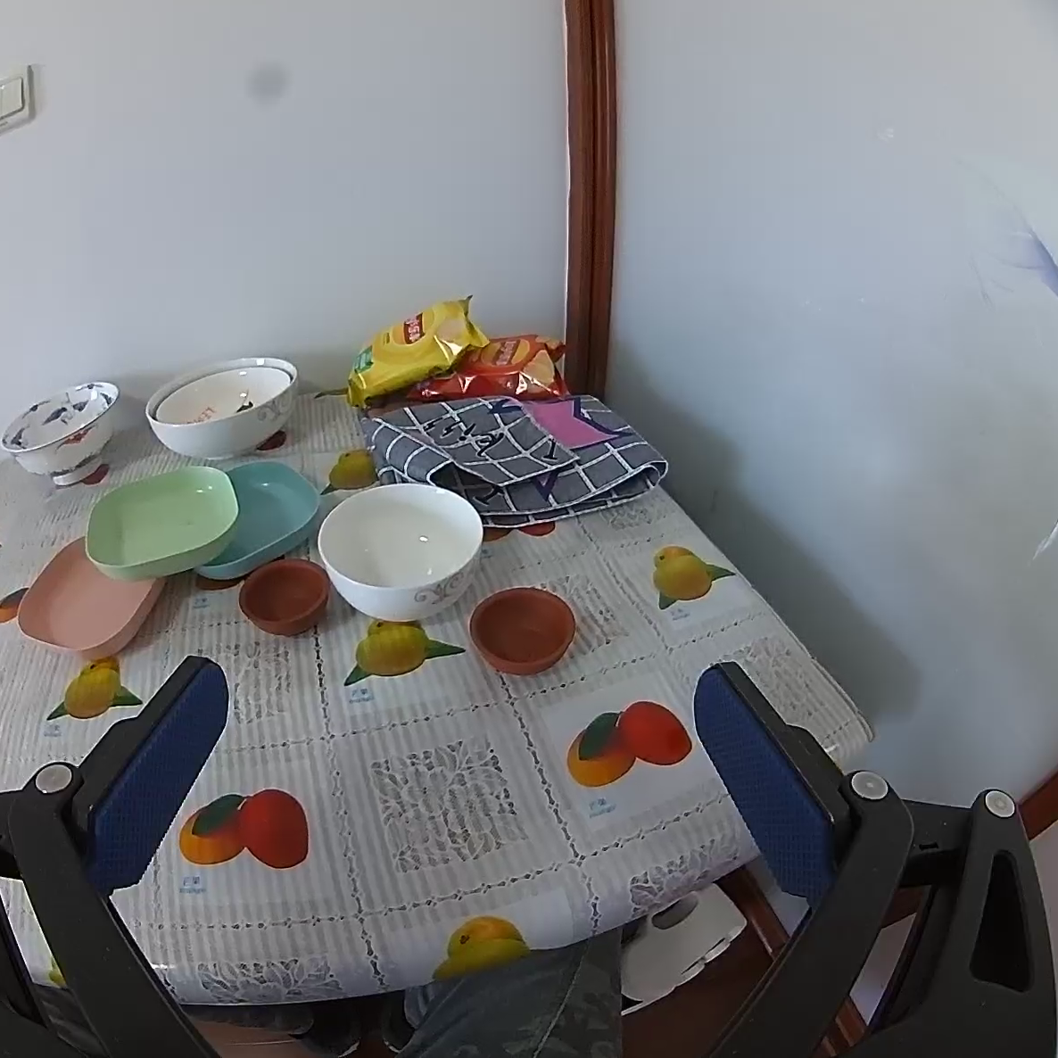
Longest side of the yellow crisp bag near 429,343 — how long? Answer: I'd put the yellow crisp bag near 429,343 at 0.164 m.
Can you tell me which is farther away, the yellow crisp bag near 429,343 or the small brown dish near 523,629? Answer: The yellow crisp bag, I'd say.
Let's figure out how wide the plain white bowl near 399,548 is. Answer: Approximately 0.117 m.
